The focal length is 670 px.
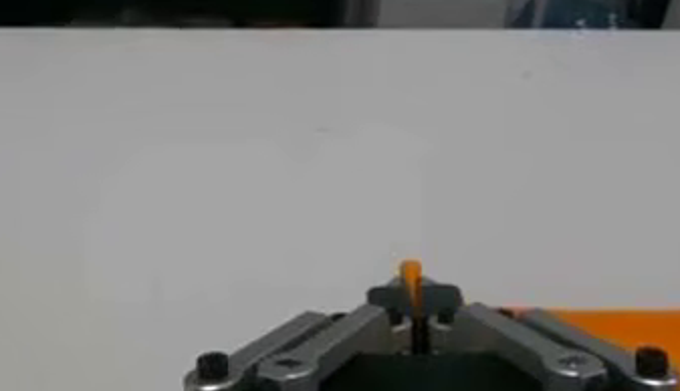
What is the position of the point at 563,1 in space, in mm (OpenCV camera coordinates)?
(561, -485, 1604)

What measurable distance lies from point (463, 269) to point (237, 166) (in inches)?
4.54

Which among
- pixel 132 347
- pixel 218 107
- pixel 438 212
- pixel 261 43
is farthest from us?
pixel 261 43

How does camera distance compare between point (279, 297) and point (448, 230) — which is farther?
point (448, 230)

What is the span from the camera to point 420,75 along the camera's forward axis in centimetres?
38.7

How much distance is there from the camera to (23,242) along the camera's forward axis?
10.52 inches

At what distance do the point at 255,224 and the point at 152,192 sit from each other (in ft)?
0.17

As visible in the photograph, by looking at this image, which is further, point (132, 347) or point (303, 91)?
point (303, 91)

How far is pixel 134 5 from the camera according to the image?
5.451ft

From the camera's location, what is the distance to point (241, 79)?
375mm

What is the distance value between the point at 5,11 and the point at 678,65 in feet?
5.44

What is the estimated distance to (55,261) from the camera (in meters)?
0.26

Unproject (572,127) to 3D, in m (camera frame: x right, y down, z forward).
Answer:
(0.124, -0.036, 0.349)

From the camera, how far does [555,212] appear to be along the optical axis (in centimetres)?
29.2

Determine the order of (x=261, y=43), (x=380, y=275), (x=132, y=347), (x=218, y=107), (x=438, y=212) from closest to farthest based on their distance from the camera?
(x=132, y=347)
(x=380, y=275)
(x=438, y=212)
(x=218, y=107)
(x=261, y=43)

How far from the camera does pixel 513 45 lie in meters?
0.42

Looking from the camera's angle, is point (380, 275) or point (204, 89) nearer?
point (380, 275)

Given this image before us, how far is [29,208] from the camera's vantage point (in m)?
0.28

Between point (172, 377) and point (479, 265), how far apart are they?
12.1 cm

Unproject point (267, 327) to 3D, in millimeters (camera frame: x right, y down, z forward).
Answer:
(-25, 45, 238)

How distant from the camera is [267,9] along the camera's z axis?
5.530 feet

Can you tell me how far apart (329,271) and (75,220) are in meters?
0.11

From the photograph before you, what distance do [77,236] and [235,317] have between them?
7.8 centimetres
